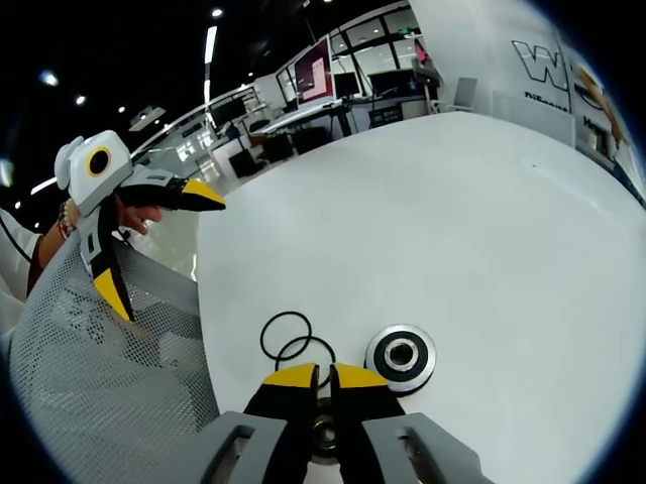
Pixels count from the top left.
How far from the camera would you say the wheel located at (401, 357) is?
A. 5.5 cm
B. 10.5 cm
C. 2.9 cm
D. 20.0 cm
B
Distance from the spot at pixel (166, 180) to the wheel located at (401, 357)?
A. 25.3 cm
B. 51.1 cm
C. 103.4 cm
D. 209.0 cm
A
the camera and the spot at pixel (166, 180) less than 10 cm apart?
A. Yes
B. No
B
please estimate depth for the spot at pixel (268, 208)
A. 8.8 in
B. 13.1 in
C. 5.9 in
B
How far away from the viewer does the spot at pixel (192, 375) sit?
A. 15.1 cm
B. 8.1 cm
A
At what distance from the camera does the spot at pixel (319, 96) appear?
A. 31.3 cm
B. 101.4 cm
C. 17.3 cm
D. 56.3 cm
D
